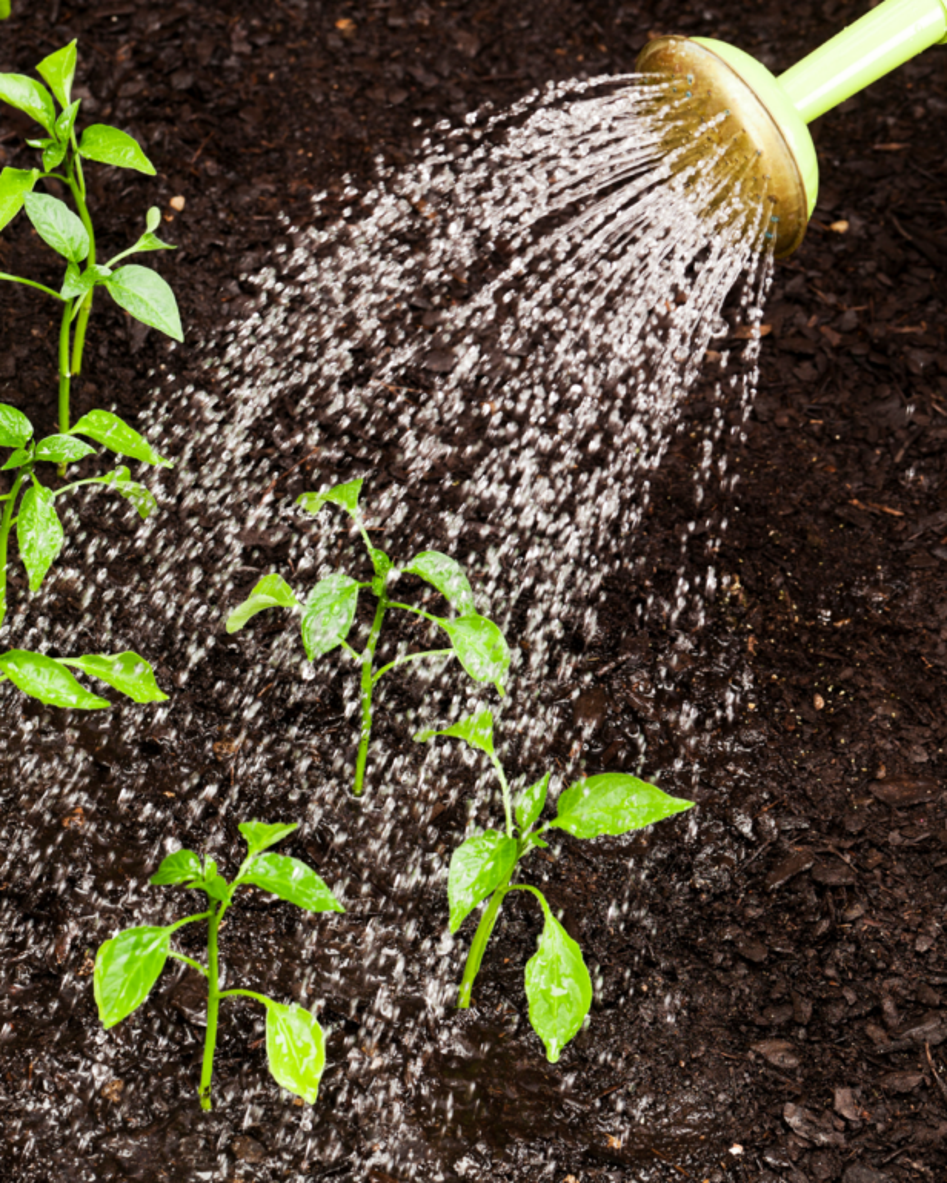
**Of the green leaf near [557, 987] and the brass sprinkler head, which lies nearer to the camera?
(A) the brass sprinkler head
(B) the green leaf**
B

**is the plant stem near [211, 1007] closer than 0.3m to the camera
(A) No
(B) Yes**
A

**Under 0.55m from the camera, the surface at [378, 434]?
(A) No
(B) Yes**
A

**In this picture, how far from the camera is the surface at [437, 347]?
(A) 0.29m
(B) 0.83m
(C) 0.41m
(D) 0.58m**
B

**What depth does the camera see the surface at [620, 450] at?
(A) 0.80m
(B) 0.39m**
A

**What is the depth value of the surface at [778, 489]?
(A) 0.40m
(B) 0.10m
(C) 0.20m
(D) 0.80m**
D

